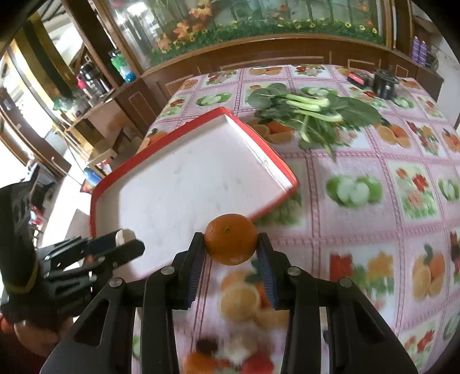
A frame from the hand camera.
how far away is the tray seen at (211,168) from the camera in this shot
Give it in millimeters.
That's 253 millimeters.
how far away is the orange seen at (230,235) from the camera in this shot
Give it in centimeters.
The depth is 11.0 centimeters.
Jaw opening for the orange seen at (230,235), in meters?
The orange seen at (230,235): about 0.035 meters.
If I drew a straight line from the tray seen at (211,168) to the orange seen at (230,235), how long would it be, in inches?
It comes to 6.2 inches.
